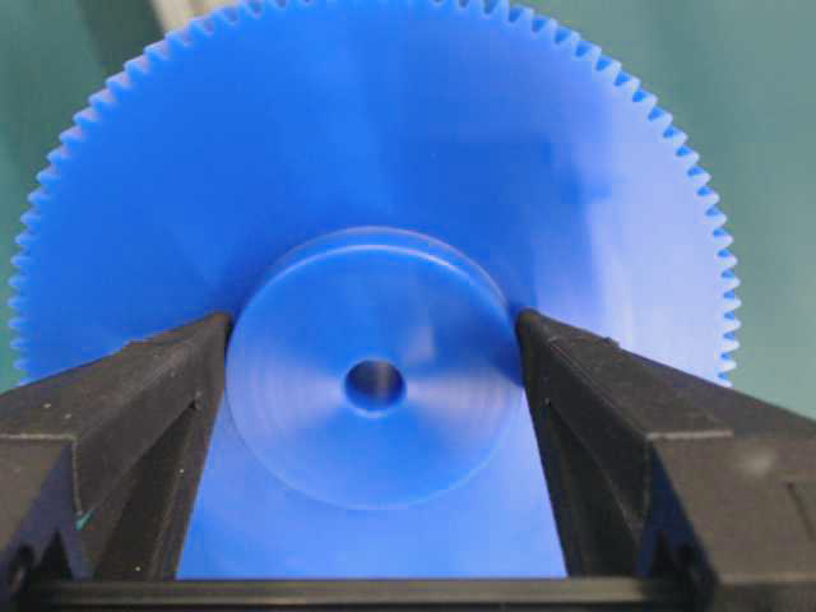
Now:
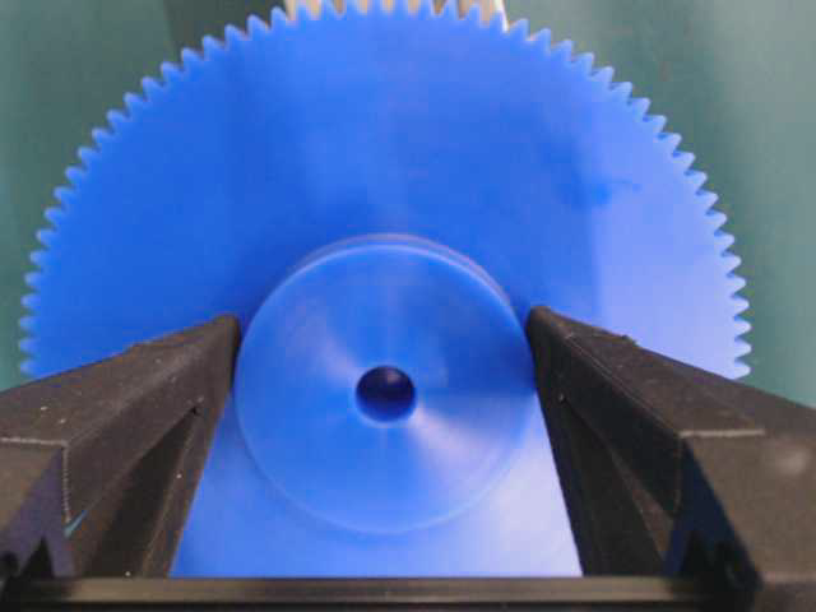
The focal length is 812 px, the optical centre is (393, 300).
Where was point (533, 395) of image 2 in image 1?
moved
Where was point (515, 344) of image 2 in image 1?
moved
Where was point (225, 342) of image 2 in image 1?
moved
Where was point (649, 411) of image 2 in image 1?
on the gripper
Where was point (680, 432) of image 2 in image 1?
on the gripper
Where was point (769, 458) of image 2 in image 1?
on the gripper
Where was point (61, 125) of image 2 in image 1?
out of view
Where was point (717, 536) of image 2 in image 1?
on the gripper
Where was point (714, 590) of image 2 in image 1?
on the gripper
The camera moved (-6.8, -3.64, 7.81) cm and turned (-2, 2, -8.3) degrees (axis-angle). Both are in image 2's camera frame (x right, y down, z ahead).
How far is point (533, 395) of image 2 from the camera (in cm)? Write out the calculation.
In image 1: it moved, so can't triangulate
Depth ≈ 16.1 cm
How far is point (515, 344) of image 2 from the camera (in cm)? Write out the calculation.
In image 1: it moved, so can't triangulate
Depth ≈ 15.8 cm
